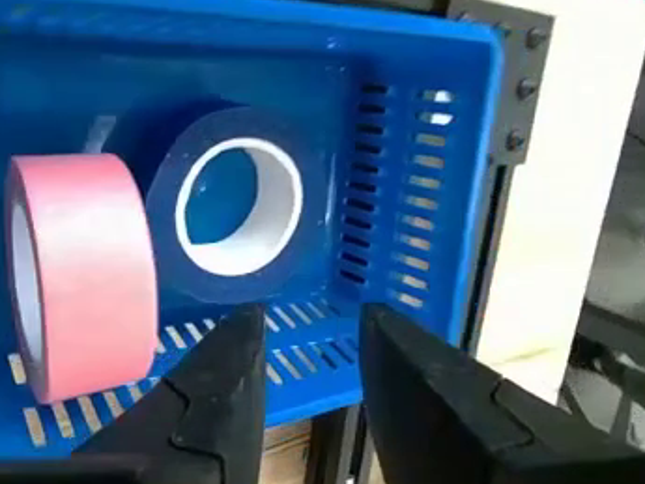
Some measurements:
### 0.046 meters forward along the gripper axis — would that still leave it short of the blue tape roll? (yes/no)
Yes.

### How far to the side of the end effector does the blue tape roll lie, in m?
It comes to 0.020 meters to the left.

